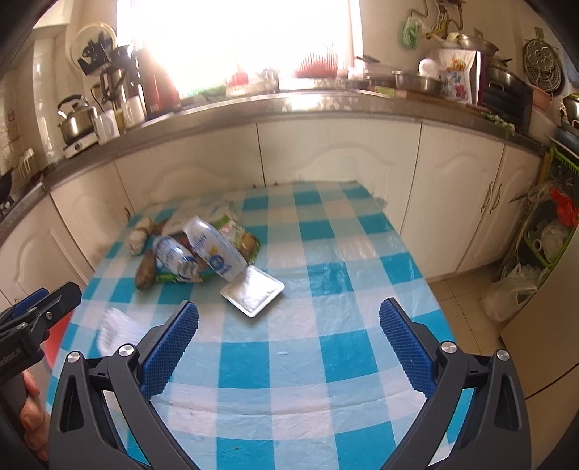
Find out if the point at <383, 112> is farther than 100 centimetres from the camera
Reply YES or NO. NO
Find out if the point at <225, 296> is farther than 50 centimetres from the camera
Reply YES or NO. NO
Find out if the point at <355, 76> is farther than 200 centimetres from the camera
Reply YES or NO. NO
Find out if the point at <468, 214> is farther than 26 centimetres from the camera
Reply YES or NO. YES
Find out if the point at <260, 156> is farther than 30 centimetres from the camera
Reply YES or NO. YES
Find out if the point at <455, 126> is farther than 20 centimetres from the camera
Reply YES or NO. YES
